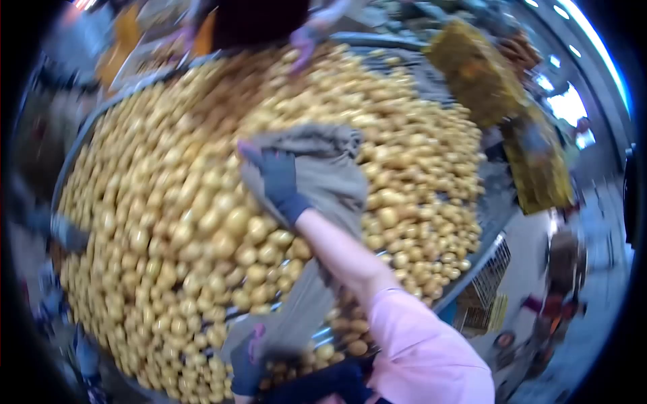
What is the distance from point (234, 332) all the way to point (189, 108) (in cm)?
55.9

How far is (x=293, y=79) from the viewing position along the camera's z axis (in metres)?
0.513

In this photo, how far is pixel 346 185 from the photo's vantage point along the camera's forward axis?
1.476 feet

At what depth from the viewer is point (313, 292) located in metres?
0.384

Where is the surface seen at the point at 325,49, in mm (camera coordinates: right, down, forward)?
(8, -518, 595)

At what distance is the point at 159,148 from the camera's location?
377mm

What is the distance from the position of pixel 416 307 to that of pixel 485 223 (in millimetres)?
727

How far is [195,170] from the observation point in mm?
386

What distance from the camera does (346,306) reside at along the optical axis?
431mm

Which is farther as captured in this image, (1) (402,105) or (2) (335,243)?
(1) (402,105)

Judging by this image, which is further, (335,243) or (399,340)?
(335,243)

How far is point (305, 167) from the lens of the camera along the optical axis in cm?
43.6

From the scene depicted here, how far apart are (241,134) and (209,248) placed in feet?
0.865

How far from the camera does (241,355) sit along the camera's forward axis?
262 mm

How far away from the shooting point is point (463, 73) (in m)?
0.675

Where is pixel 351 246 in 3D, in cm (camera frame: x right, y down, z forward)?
(4.6, 8.1, 32.8)

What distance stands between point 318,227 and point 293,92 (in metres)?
0.371

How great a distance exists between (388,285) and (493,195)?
78.9 cm

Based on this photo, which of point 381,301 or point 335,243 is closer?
point 381,301

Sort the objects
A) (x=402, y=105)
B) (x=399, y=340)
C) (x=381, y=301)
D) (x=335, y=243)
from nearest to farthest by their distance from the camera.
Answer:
(x=399, y=340)
(x=381, y=301)
(x=335, y=243)
(x=402, y=105)

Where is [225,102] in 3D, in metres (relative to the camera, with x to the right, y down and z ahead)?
(-0.254, -0.245, 0.454)

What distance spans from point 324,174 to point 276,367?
0.458 m

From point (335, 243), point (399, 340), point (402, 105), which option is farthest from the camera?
point (402, 105)
